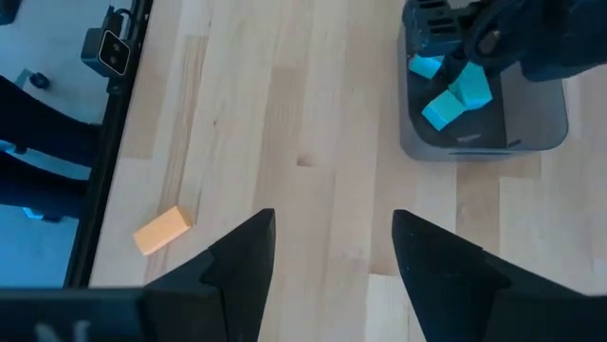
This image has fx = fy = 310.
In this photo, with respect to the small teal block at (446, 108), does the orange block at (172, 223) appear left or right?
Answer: left
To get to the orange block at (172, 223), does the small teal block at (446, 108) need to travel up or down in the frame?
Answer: down
